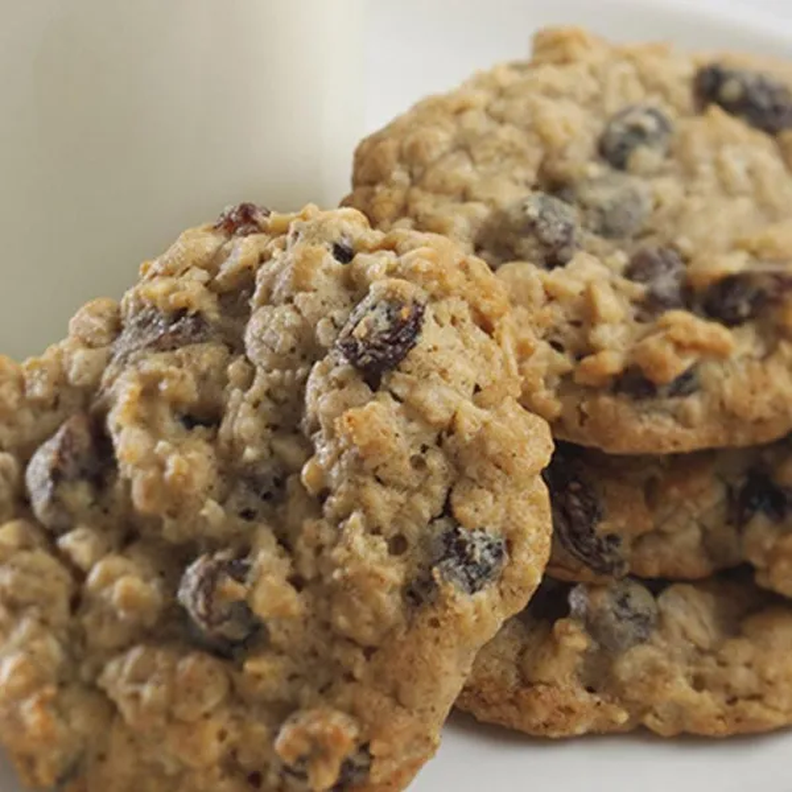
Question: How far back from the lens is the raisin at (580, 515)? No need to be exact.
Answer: 22cm.

